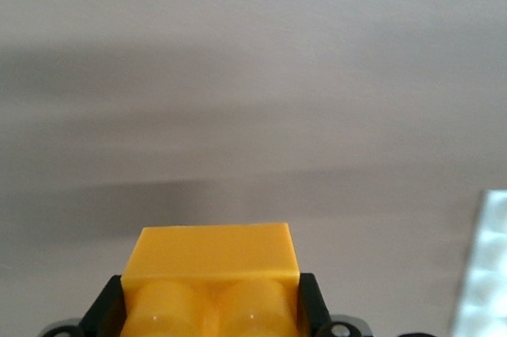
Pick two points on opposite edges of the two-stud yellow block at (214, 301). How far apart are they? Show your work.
Actual size ≈ 5.9 cm
Edge pixels: (126, 305), (296, 299)
Size in pixels = √((296 − 126)² + (305 − 299)²) = 170 px
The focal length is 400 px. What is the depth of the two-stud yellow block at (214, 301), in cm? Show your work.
Distance from the camera = focal length × actual size ÷ size in pixels = 400 × 5.9 ÷ 170 = 13.9 cm
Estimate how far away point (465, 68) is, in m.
0.256
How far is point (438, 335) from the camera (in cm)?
31.8
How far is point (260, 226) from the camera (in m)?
0.170
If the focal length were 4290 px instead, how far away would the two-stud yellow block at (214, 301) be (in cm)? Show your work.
Distance from the camera = focal length × actual size ÷ size in pixels = 4290 × 5.9 ÷ 170 = 148.9 cm
